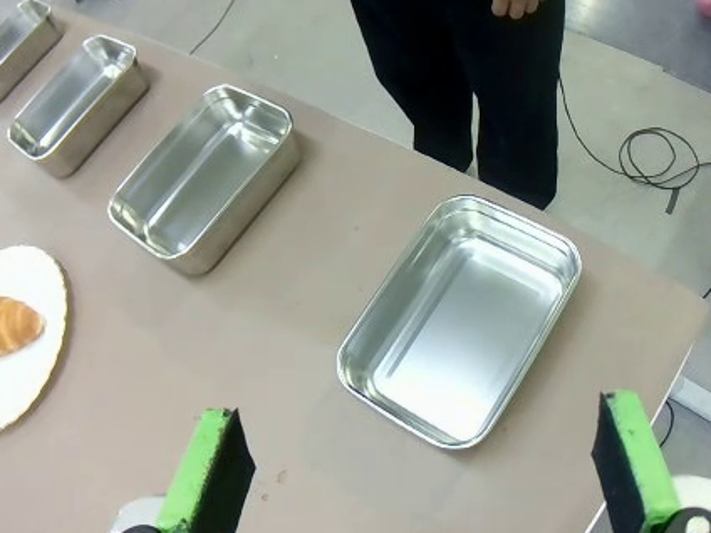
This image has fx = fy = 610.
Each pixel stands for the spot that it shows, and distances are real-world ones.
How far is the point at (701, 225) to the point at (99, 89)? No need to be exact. 1.40 m.
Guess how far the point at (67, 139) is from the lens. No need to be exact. 0.65 m.
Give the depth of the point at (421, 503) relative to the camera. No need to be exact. 0.43 m.
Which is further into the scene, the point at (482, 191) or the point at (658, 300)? The point at (482, 191).
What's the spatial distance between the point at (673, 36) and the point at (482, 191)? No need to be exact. 1.64 m.
